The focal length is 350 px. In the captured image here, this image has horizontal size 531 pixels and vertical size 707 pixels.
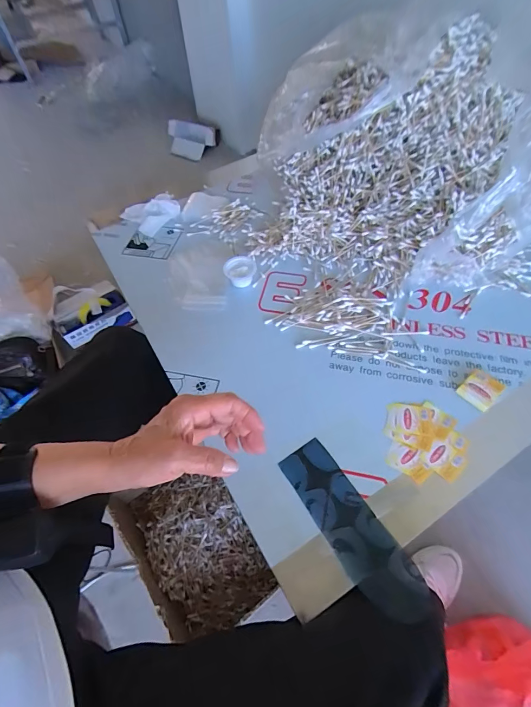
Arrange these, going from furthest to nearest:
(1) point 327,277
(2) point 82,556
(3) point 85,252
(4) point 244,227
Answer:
1. (3) point 85,252
2. (4) point 244,227
3. (1) point 327,277
4. (2) point 82,556

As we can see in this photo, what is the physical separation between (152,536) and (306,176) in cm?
77.9

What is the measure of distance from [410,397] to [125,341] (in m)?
0.408

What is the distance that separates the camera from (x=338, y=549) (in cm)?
37.0

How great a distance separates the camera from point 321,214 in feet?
1.948

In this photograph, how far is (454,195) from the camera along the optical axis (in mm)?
533

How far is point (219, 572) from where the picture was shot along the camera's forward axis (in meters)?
0.688

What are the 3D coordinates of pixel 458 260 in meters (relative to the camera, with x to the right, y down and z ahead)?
(0.284, -0.137, 0.512)

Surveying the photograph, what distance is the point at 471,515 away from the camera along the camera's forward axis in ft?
2.663

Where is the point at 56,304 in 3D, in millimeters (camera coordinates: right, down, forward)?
(-672, -157, 1114)

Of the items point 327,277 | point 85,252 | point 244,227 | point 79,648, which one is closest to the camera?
point 79,648

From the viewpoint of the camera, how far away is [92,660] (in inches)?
12.59

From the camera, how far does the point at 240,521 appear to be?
29.05 inches

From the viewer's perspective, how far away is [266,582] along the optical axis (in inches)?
28.12

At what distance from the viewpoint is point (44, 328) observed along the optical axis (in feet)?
3.362

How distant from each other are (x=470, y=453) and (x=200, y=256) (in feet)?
1.709

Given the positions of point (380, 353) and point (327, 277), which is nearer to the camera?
point (380, 353)

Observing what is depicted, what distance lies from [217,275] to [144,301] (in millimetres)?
190

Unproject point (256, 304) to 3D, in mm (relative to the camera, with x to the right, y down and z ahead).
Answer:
(-14, -79, 562)

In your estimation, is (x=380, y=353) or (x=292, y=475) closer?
(x=292, y=475)

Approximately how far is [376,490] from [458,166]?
51.4 cm

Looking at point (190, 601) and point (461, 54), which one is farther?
point (190, 601)

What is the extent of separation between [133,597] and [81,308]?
2.550ft
